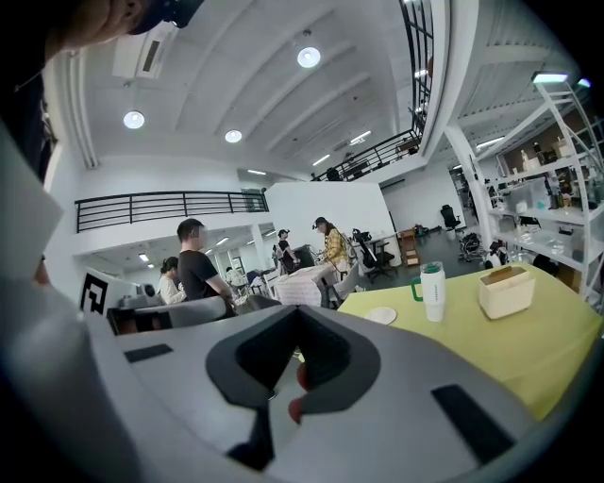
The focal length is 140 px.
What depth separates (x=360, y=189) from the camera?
3.539m

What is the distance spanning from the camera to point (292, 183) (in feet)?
15.654

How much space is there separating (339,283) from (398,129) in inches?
313.09

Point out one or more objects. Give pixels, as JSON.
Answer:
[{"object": "tabletop", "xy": [492, 344]}]

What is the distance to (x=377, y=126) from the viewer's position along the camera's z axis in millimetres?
6129

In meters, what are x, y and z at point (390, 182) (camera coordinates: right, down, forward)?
(3.704, -2.211, 5.070)

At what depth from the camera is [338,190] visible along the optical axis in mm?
3876

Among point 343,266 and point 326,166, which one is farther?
point 326,166

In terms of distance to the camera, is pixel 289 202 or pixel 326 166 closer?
pixel 289 202

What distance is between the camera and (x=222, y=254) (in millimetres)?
7593

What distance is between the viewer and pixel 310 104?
14.501 feet

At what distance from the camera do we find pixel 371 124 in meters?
6.020

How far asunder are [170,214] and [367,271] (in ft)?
17.669

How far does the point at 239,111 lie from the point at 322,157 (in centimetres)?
547.0

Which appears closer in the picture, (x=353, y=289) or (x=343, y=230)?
(x=353, y=289)

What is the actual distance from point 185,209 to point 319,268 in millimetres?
3986

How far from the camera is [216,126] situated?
4114 millimetres

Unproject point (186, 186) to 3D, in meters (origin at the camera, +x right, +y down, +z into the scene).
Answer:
(-3.511, -1.542, 3.561)
